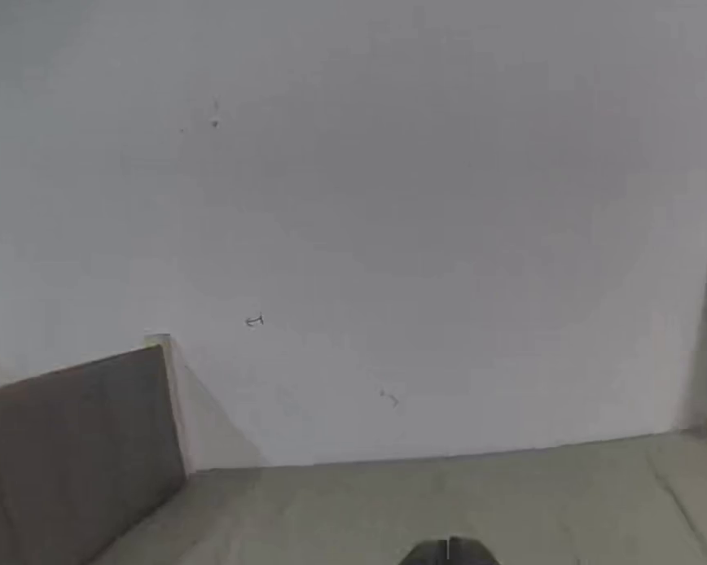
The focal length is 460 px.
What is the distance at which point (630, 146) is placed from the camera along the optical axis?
3.482ft

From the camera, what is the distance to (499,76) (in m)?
1.11

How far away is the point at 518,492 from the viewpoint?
0.82 m

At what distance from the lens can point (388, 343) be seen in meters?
1.14

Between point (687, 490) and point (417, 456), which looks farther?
point (417, 456)

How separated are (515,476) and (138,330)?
1051 millimetres

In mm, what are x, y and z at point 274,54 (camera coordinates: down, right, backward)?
(-626, -236, -1192)

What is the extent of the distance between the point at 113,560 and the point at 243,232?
81.6 cm

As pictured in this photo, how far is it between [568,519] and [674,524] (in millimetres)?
193

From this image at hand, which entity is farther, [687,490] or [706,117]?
[706,117]

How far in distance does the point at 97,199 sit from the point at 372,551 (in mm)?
1191

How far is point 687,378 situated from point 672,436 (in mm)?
180

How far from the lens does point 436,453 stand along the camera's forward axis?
1120 mm

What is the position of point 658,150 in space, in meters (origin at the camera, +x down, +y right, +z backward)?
(-0.395, 0.802, -1.049)

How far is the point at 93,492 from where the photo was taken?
0.77 metres

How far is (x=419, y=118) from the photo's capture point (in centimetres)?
114.1

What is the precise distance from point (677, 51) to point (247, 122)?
122.9 centimetres

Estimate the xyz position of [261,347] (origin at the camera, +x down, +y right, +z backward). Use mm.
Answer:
(162, -239, -1185)

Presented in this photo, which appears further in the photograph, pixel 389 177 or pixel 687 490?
pixel 389 177

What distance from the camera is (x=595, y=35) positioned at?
3.510 ft

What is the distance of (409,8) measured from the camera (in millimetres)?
1145
